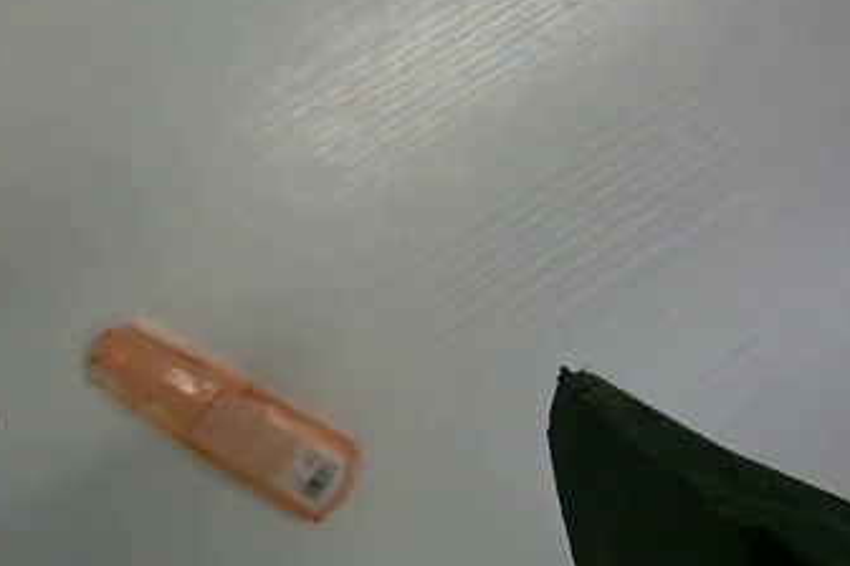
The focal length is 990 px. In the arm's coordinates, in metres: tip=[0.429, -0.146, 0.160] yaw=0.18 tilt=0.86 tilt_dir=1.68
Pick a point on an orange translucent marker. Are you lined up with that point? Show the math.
Orange translucent marker: pixel (223, 418)
Spot straight below the gripper: (238, 325)
Offset right in the image ≈ -0.005 m
Offset up in the image ≈ -0.026 m
Image right, in the arm's axes = (cos(yaw), sin(yaw)) = (cos(0.18), sin(0.18)) = (0.984, 0.179)
Image up, in the arm's axes = (-sin(yaw), cos(yaw)) = (-0.179, 0.984)
Move = offset right × image right + offset up × image up = -0.005 × (0.984, 0.179) + (-0.026) × (-0.179, 0.984) = (0.000, -0.026) m
Target = tip + move = (0.429, -0.146) + (0.000, -0.026) = (0.429, -0.172) m
Length of the move = √(0.000² + (-0.026)²) = 0.026 m
Lined up (within 0.02 m)? 0.026 ≥ 0.02, so no
